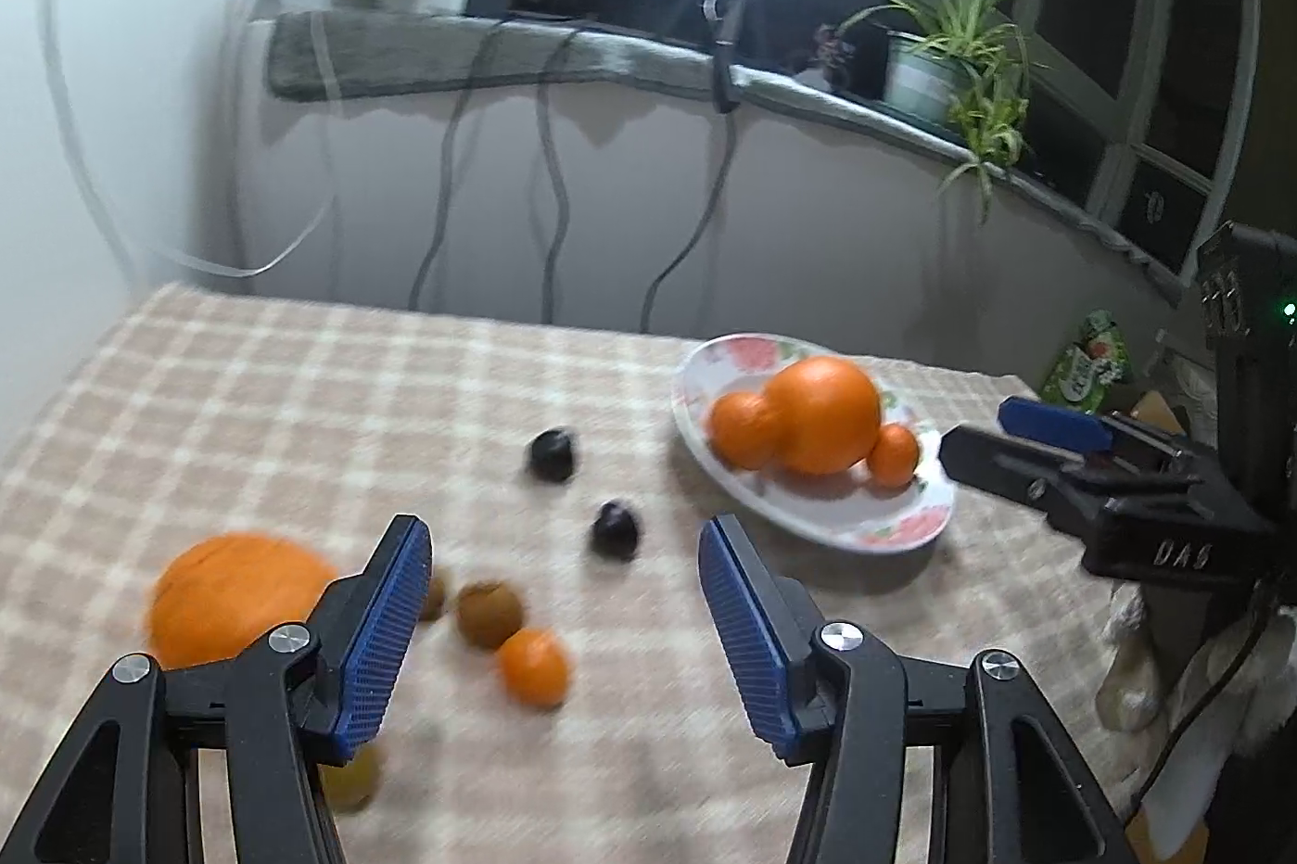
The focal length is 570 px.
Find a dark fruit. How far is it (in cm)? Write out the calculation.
Pixel: (615, 531)
Endpoints: (611, 558), (621, 501)
Span in pixels = √((621 − 611)² + (558 − 501)²) = 58 px
Real span ≈ 2.5 cm
Depth = focal length × real span ÷ span in pixels = 570 × 2.5 ÷ 58 = 24.6 cm
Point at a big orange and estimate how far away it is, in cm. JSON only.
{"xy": [826, 401], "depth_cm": 26.4}
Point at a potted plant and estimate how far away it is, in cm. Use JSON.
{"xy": [965, 33], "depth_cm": 47.5}
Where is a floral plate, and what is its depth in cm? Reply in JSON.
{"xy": [842, 510], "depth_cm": 27.9}
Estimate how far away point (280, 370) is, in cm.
30.4
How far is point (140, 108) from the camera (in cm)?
29.2
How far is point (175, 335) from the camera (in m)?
0.311
